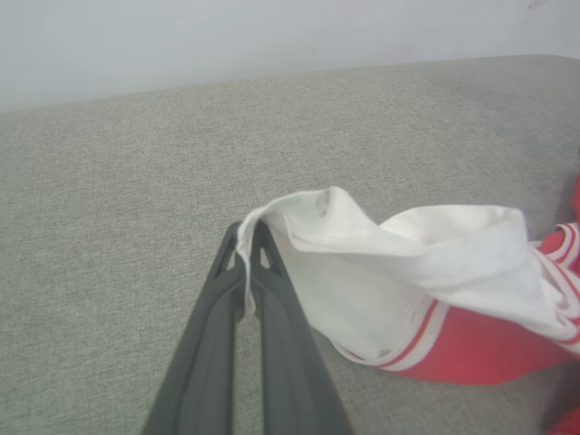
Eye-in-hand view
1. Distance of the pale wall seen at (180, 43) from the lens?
~42.6 cm
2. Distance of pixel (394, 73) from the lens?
~36.9 cm
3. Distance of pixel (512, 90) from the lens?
~37.0 cm
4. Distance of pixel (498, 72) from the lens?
~40.2 cm
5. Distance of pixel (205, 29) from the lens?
~42.4 cm
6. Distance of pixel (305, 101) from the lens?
~31.0 cm
